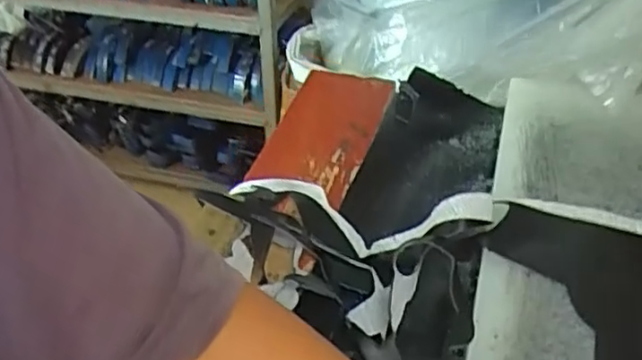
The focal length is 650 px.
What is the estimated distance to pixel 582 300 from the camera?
0.538 m

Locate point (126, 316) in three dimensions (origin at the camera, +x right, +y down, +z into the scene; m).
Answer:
(-0.087, 0.062, 0.294)

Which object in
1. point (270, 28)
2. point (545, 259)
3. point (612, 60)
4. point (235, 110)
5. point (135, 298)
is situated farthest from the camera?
point (235, 110)

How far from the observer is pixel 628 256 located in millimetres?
555

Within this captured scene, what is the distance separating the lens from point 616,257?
0.556m

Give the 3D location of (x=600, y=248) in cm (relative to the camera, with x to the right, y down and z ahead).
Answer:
(23.9, 5.9, 55.9)

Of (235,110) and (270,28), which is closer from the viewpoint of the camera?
(270,28)

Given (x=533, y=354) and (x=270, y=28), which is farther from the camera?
(x=270, y=28)

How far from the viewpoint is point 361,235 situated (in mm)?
581

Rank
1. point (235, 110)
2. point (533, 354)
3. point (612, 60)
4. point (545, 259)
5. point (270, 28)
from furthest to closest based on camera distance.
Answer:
1. point (235, 110)
2. point (270, 28)
3. point (612, 60)
4. point (545, 259)
5. point (533, 354)

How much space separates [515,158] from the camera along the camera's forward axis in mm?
654

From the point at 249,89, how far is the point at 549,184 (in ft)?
3.960

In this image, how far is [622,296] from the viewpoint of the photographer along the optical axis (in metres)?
0.535

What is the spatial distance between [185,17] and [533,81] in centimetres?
97.1

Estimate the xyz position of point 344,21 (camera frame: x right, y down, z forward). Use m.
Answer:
(0.059, -0.397, 1.625)

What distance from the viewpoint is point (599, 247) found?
56.0 centimetres

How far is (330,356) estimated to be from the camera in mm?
345

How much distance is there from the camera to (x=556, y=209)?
0.581 m

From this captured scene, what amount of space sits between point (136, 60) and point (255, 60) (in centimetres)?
34.0

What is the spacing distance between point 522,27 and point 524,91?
11.7 cm

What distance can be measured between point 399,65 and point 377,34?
59 millimetres

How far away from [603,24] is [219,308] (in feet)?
2.039

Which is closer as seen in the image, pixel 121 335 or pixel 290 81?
pixel 121 335
